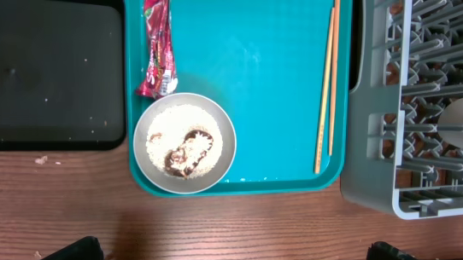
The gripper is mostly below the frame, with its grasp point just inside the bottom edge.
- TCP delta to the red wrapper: 0.087 metres left, 0.005 metres up, 0.251 metres forward
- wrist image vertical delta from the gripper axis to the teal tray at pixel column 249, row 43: 0.042 metres up
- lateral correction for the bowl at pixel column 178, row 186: left
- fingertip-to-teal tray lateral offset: 0.018 metres right
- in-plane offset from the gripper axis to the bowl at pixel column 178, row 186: 0.070 metres left, 0.114 metres down
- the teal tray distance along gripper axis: 0.336 metres
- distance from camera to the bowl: 0.342 metres
